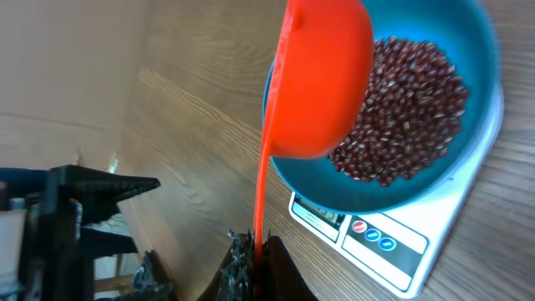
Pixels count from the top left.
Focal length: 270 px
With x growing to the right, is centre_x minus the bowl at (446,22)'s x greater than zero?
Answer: no
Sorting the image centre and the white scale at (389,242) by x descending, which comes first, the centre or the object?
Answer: the object
